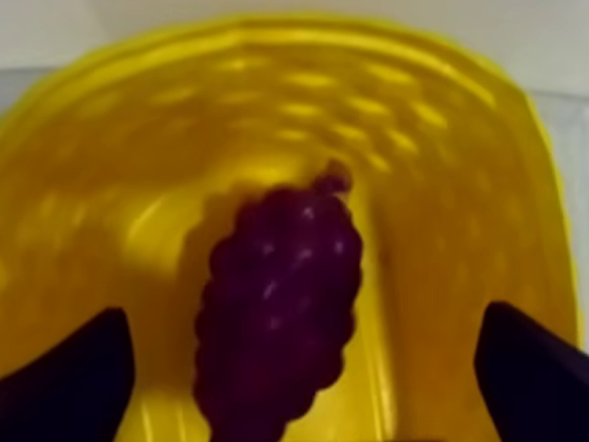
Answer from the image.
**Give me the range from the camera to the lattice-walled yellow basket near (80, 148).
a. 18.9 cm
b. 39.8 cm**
a

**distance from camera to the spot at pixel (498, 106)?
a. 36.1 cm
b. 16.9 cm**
b

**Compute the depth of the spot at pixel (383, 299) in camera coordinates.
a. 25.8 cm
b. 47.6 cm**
a

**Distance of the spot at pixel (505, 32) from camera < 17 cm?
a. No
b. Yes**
a

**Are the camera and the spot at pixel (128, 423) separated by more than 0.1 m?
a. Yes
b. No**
a

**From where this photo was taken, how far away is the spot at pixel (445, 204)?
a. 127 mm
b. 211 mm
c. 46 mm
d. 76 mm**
b

